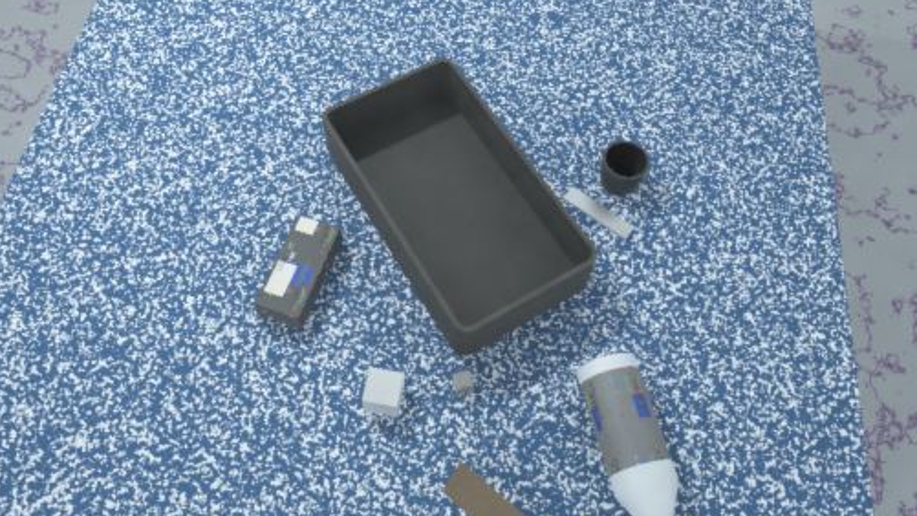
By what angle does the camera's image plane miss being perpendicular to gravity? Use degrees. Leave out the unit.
27
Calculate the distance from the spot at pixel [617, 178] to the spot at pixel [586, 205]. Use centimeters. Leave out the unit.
5.5
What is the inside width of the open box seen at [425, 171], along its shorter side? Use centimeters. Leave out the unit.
17.1
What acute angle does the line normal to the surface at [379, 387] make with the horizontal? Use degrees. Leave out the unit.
90
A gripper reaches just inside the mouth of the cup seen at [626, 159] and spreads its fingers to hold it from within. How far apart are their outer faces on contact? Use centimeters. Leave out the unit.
5.0
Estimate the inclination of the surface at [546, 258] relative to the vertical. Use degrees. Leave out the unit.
90
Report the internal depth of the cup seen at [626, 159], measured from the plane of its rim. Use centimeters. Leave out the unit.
4.5
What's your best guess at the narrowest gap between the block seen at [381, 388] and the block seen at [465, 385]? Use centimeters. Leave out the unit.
5.2
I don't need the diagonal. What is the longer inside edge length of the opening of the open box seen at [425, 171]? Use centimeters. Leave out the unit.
32.0
